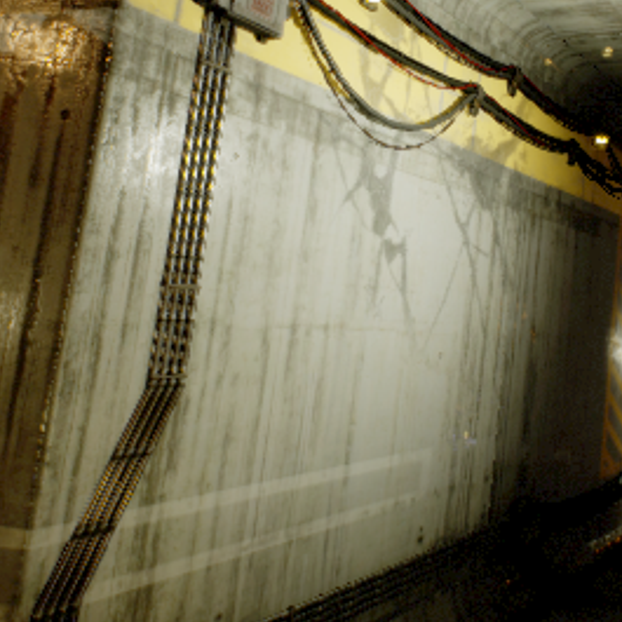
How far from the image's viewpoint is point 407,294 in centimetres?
772

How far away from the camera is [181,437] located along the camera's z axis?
581cm

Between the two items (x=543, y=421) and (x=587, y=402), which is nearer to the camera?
(x=543, y=421)

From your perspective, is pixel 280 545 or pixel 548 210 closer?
pixel 280 545

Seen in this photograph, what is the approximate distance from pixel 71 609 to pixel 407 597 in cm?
408

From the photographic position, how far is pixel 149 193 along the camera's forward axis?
5277 mm

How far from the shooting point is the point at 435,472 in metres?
8.51

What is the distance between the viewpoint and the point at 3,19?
4.99 m

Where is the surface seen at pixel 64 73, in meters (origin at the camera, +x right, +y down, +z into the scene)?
(-1.56, -1.56, 4.95)

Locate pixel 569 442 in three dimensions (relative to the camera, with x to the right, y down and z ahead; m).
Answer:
(3.95, 1.94, 11.37)

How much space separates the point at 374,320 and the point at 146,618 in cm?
305

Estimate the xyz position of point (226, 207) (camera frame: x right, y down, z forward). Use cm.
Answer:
(-61, -81, 579)

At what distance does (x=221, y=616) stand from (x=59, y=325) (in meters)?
2.75

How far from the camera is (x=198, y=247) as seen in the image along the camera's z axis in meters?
5.63

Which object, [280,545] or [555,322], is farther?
[555,322]

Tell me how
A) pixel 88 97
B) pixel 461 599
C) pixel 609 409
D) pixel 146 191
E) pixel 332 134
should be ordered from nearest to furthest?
pixel 88 97, pixel 146 191, pixel 332 134, pixel 461 599, pixel 609 409

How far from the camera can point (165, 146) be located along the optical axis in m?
5.31

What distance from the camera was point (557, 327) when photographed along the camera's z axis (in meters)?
10.7

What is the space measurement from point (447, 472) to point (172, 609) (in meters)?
3.72

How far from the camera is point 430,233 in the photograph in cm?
792

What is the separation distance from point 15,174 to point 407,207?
12.5 ft

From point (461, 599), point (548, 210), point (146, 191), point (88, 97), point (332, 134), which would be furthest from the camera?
point (548, 210)

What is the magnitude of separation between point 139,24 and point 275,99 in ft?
4.38
